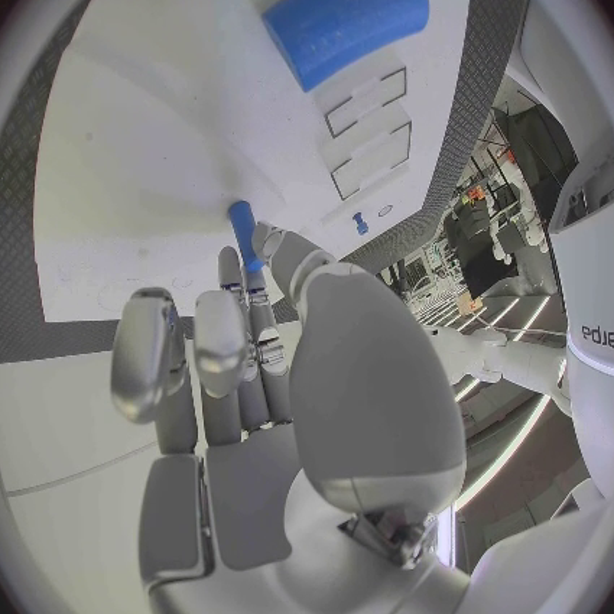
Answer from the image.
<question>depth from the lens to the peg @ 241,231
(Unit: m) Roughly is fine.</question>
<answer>0.12 m</answer>
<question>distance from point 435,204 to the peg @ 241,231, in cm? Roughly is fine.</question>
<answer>36 cm</answer>
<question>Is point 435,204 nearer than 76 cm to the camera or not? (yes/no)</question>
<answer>Yes</answer>
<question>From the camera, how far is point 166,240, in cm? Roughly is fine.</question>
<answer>12 cm</answer>
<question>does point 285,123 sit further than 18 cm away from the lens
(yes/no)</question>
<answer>No</answer>
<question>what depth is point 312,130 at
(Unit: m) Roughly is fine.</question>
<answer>0.10 m</answer>
